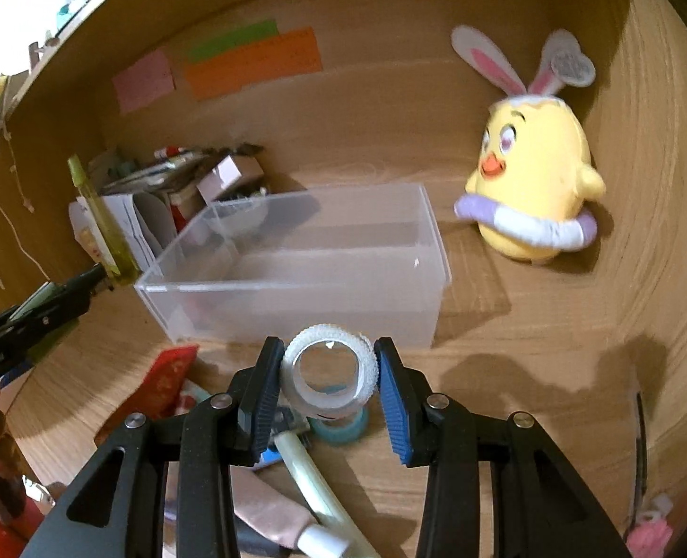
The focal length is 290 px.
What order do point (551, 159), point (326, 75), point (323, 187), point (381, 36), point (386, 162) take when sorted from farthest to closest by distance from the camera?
point (323, 187) → point (386, 162) → point (326, 75) → point (381, 36) → point (551, 159)

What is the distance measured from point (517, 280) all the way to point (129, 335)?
44.0 cm

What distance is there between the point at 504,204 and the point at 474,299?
93mm

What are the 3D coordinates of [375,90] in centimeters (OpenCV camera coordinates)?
(4.4, -23.8, 31.3)

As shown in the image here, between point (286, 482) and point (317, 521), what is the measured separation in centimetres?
3.9

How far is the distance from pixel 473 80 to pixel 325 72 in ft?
0.62

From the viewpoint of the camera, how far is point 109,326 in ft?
0.95

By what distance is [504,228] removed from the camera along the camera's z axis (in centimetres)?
22.5

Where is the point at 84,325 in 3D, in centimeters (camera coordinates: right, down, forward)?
(-37.7, 7.0, 29.9)

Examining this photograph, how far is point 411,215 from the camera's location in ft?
1.02

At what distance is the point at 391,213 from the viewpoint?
0.31 m

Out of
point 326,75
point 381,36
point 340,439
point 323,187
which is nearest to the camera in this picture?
point 340,439

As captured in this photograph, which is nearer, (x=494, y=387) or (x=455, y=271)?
(x=494, y=387)

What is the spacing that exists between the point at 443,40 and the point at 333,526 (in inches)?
18.12

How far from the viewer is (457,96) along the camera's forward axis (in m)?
0.30

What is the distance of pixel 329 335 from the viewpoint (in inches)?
4.43

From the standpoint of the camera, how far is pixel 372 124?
0.34 meters

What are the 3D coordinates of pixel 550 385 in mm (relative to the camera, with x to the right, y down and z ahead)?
(159, 81, 171)

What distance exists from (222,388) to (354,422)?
0.12 meters

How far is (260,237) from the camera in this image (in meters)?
0.36

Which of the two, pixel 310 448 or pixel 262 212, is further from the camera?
pixel 262 212

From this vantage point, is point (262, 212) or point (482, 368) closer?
point (482, 368)

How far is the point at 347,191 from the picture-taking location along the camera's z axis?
0.994 feet
